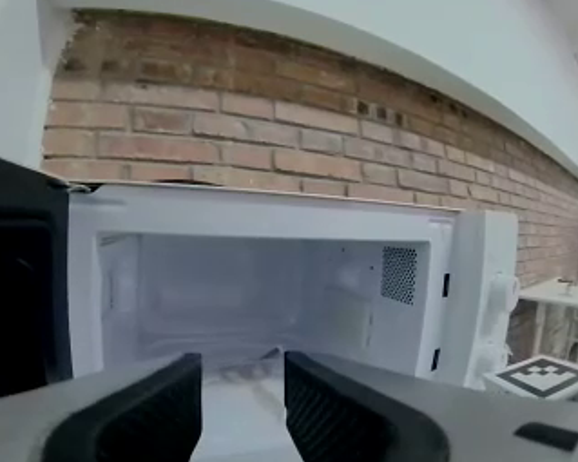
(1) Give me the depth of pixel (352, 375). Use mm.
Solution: 91
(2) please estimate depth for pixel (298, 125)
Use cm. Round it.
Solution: 62
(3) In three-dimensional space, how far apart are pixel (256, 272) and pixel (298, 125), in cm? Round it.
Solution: 36
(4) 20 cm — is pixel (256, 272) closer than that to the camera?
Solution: nope
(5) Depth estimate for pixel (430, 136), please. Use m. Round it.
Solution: 0.82
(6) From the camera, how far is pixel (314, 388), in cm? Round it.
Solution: 9
